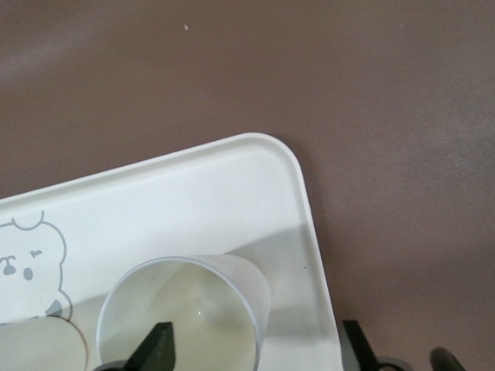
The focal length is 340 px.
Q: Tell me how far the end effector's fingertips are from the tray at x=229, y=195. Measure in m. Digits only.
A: 0.096
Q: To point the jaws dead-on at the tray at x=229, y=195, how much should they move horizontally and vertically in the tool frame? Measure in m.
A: left: 0.022, then up: 0.061
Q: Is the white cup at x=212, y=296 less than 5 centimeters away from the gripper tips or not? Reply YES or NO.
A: NO
